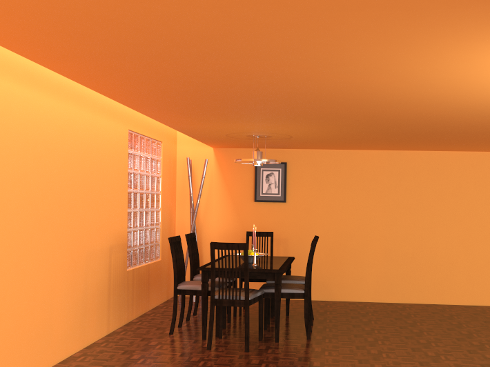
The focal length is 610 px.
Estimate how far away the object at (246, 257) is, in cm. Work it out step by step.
Endpoints: (229, 256), (272, 259)
Real size ≈ 38.1 cm
Apparent size = √((272 - 229)² + (259 - 256)²) = 43 px
Distance = focal length × real size / apparent size = 610 × 38.1 / 43 = 540.5 cm
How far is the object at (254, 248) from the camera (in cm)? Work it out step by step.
Endpoints: (253, 225), (254, 267)
Real size ≈ 34.8 cm
Apparent size = √((254 - 253)² + (267 - 225)²) = 42 px
Distance = focal length × real size / apparent size = 610 × 34.8 / 42 = 505.4 cm
